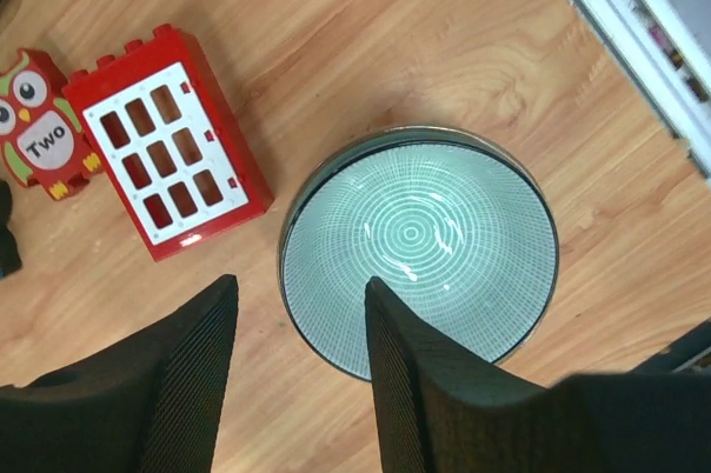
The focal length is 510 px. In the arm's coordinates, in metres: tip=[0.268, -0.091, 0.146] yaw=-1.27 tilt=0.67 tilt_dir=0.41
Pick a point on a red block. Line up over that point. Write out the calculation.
Red block: pixel (150, 104)
Going straight down, the gripper lands at: (318, 237)
Error right in the image ≈ -0.082 m
Error up in the image ≈ 0.055 m
Image right, in the arm's axes = (cos(yaw), sin(yaw)) = (cos(-1.27), sin(-1.27)) = (0.296, -0.955)
Image up, in the arm's axes = (-sin(yaw), cos(yaw)) = (0.955, 0.296)
Move = error right × image right + error up × image up = -0.082 × (0.296, -0.955) + 0.055 × (0.955, 0.296) = (0.028, 0.095) m
Goal = tip + move = (0.268, -0.091) + (0.028, 0.095) = (0.296, 0.004) m
Distance to move = √(0.028² + 0.095²) = 0.099 m
Lined up to begin with (within 0.02 m)? 0.099 ≥ 0.02, so no
